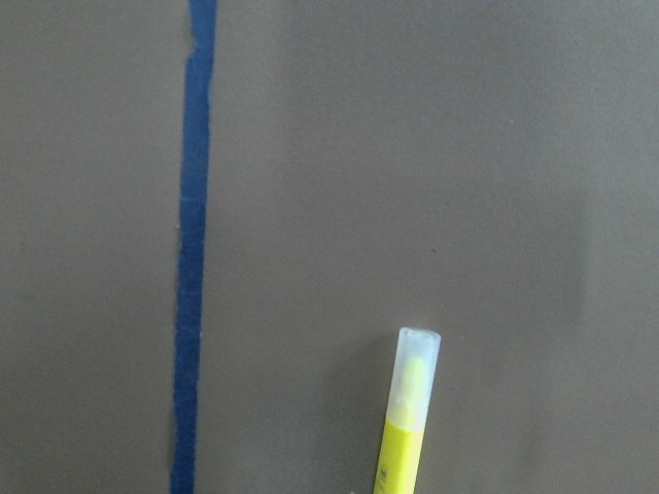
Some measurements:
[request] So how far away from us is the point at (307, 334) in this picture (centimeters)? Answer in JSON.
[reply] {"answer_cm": 18.9}
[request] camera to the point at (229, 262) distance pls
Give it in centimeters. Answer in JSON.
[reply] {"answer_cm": 18.5}
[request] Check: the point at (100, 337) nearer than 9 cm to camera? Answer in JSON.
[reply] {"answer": false}
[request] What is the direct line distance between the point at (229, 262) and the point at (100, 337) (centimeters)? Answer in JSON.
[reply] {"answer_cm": 5.9}
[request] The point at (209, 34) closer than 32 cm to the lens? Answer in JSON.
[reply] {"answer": true}
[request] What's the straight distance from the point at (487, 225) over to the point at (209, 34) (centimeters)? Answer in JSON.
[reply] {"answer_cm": 12.6}
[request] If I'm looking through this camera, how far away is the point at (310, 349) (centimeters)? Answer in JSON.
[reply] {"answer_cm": 19.0}
